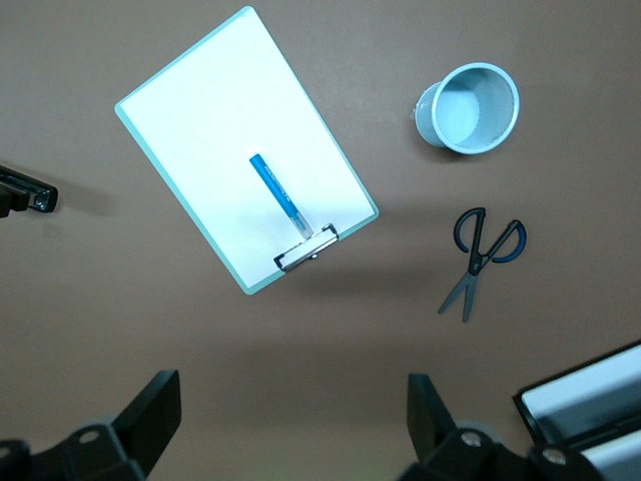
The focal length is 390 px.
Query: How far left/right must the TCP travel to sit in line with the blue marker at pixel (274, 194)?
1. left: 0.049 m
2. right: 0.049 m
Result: 1
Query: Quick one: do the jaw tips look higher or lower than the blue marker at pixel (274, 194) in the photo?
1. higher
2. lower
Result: 2
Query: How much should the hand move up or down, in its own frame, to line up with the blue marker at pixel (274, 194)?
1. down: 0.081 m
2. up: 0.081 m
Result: 2
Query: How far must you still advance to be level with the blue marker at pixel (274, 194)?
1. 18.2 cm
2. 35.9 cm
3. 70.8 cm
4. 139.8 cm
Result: 2
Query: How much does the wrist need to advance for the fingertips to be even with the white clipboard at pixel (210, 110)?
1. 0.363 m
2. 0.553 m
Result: 1
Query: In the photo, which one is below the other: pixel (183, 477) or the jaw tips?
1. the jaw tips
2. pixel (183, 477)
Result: 2
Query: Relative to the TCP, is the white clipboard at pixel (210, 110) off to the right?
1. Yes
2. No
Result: 2
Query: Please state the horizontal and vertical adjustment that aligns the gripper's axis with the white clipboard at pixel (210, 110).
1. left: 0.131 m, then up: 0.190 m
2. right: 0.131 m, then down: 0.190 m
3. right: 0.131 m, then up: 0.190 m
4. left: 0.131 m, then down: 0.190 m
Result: 1
